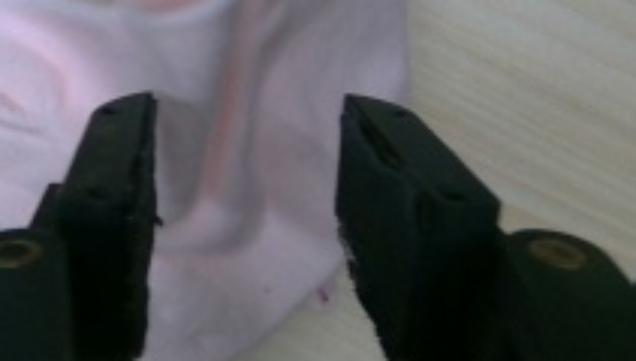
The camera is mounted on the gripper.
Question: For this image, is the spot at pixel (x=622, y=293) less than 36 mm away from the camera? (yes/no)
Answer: No

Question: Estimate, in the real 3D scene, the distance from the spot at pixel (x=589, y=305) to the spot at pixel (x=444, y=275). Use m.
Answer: Around 0.015 m, point to point.

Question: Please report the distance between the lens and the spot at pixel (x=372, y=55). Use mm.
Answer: Roughly 147 mm from the viewpoint.

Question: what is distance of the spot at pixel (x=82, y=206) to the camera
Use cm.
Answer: About 7.0 cm from the camera.

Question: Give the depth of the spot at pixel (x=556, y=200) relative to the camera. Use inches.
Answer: It's roughly 7.2 in from the lens.

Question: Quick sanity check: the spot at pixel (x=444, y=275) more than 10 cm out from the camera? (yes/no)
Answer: No

